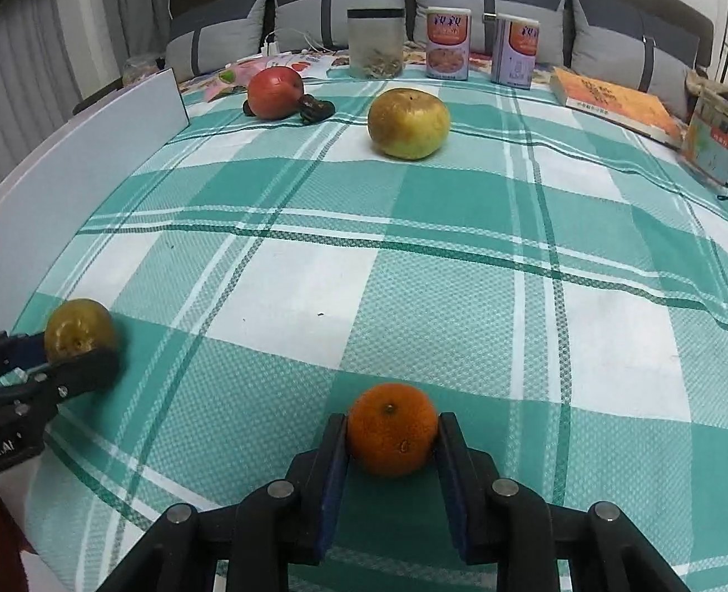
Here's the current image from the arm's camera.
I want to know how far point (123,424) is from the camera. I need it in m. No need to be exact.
0.13 m.
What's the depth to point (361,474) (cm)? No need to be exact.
11 cm.
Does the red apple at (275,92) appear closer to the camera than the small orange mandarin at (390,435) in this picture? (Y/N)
N.
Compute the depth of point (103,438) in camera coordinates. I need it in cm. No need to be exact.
13 cm.
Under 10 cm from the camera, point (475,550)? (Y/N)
Y.
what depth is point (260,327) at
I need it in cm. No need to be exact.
16 cm.
